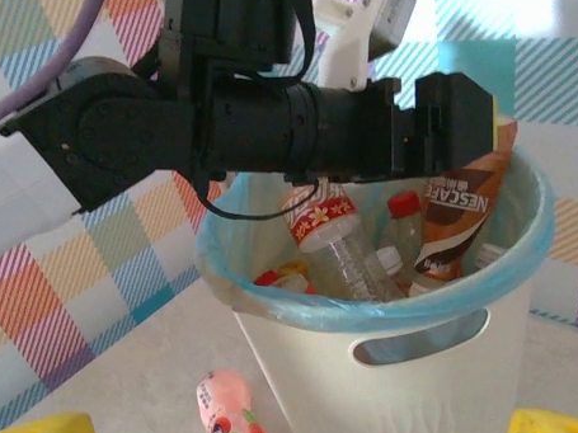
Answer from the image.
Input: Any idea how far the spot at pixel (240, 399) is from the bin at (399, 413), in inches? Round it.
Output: That's roughly 11 inches.
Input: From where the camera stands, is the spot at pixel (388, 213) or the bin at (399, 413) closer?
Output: The bin at (399, 413), by the look of it.
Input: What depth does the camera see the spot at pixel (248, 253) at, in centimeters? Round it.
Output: About 42 centimeters.
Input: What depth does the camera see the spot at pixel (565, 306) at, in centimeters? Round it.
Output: 62 centimeters, roughly.
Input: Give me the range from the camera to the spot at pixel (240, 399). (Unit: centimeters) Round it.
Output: Close to 56 centimeters.
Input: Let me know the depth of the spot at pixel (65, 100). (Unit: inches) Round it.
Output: Maybe 9 inches.
